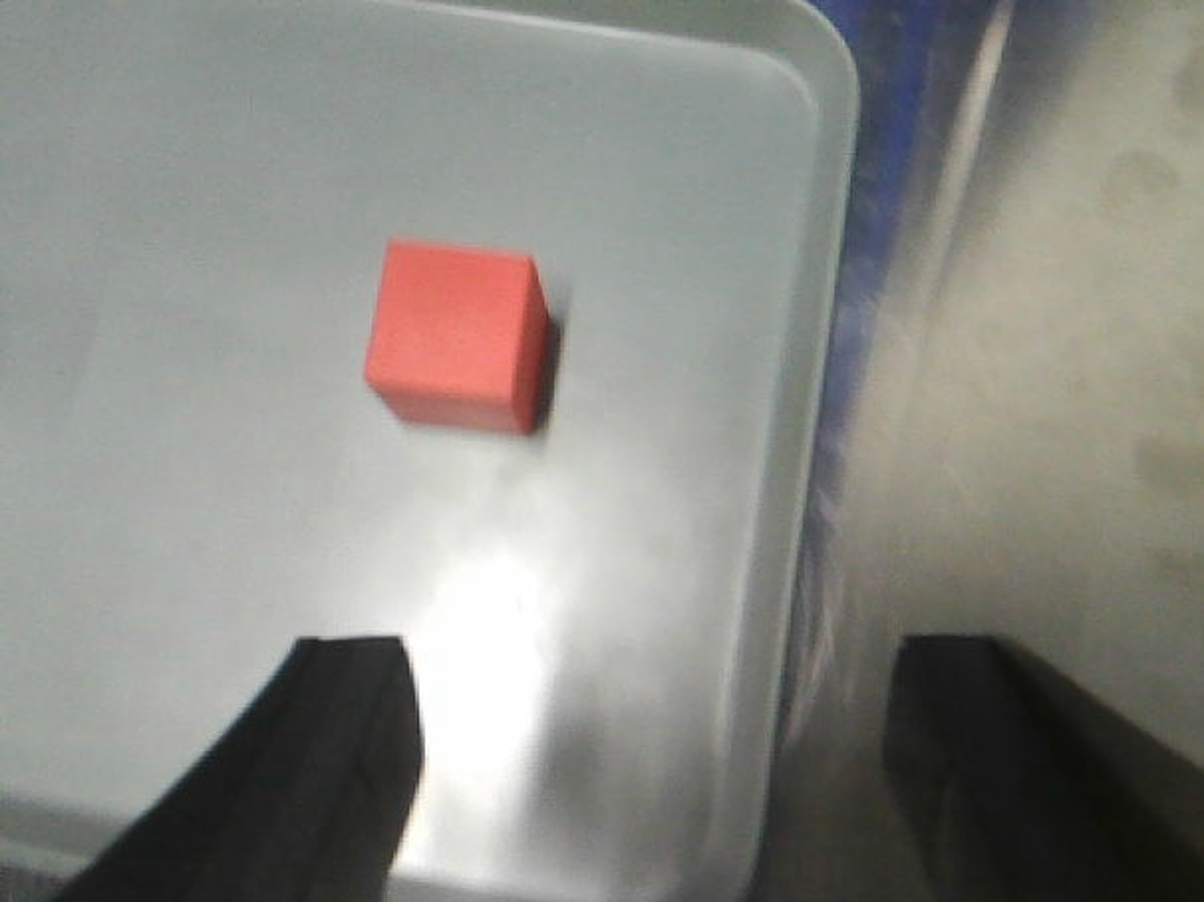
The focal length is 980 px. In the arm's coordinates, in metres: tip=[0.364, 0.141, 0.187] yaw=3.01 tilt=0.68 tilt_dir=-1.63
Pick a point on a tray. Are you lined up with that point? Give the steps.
Tray: at (213, 163)
Where the gripper would land if lowered straight down: (658, 719)
Offset right in the picture ≈ -0.124 m
Offset up in the picture ≈ 0.147 m
Picture right, in the arm's axes = (cos(yaw), sin(yaw)) = (cos(3.01), sin(3.01)) = (-0.991, 0.131)
Picture up, in the arm's axes = (-sin(yaw), cos(yaw)) = (-0.131, -0.991)
Move = offset right × picture right + offset up × picture up = -0.124 × (-0.991, 0.131) + 0.147 × (-0.131, -0.991) = (0.104, -0.162) m
New position = tip + move = (0.364, 0.141) + (0.104, -0.162) = (0.468, -0.021) m
Length of the move = √(0.104² + (-0.162)²) = 0.193 m
Lined up (within 0.02 m)? 0.193 ≥ 0.02, so no
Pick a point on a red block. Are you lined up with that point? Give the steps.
Red block: at (461, 312)
Where the gripper would land if lowered straight down: (658, 719)
Offset right in the picture ≈ -0.044 m
Offset up in the picture ≈ 0.087 m
Picture right, in the arm's axes = (cos(yaw), sin(yaw)) = (cos(3.01), sin(3.01)) = (-0.991, 0.131)
Picture up, in the arm's axes = (-sin(yaw), cos(yaw)) = (-0.131, -0.991)
Move = offset right × picture right + offset up × picture up = -0.044 × (-0.991, 0.131) + 0.087 × (-0.131, -0.991) = (0.032, -0.092) m
New position = tip + move = (0.364, 0.141) + (0.032, -0.092) = (0.396, 0.049) m
Length of the move = √(0.032² + (-0.092)²) = 0.097 m
Lined up (within 0.02 m)? 0.097 ≥ 0.02, so no
